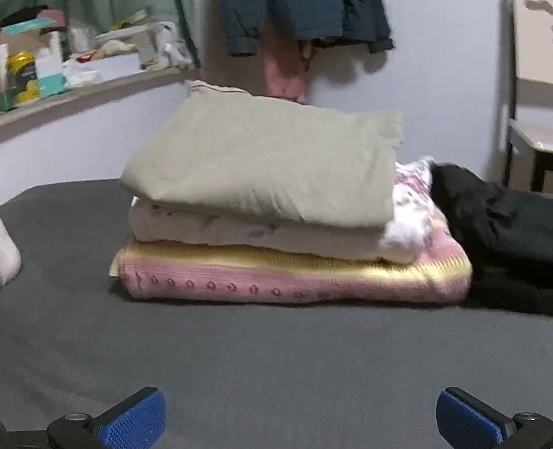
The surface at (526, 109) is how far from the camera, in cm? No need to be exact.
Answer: The surface at (526, 109) sits about 129cm away.
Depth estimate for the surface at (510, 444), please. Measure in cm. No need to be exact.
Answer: Estimated at 7cm.
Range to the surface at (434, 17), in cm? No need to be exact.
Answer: I'd estimate 131cm.
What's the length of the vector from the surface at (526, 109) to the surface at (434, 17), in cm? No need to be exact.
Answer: That's roughly 47cm.
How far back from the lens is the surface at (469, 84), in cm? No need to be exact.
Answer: Roughly 138cm.
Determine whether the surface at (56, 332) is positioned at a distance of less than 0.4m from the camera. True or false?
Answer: True
